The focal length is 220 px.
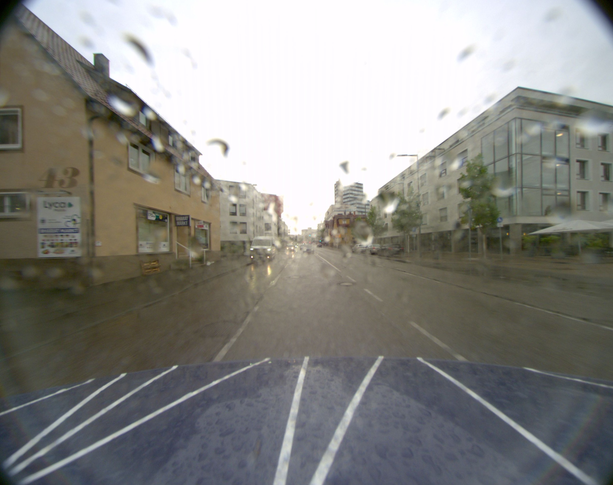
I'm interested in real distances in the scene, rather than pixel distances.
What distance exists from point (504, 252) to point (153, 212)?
32.2 metres

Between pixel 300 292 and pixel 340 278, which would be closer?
pixel 300 292

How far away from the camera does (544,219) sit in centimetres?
2005

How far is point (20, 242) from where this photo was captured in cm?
808

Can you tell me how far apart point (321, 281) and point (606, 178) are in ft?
111

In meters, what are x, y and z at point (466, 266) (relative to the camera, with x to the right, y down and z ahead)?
(10.51, 1.59, 14.32)

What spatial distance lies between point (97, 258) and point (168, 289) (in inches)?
117

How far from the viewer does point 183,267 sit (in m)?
13.1

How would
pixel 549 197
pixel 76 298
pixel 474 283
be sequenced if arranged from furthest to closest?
pixel 549 197, pixel 474 283, pixel 76 298

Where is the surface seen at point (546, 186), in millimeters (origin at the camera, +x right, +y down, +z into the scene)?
(22505, -5253, 20570)

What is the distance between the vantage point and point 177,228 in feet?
44.2

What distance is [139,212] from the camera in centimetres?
1104

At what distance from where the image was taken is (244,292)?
26.0ft

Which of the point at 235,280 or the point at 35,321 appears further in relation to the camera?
the point at 235,280

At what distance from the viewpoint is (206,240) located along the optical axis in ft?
62.6

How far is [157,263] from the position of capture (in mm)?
11952

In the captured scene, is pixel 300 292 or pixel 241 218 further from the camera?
pixel 241 218

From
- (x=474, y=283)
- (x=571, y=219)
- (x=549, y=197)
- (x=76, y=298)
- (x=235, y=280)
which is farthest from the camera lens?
(x=549, y=197)

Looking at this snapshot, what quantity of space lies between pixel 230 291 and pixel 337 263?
37.5ft

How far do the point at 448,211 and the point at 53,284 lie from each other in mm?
34778

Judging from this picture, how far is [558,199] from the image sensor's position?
2385 cm

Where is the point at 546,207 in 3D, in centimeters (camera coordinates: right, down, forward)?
(2496, -356, 2274)

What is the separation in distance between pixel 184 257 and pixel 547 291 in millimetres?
17843
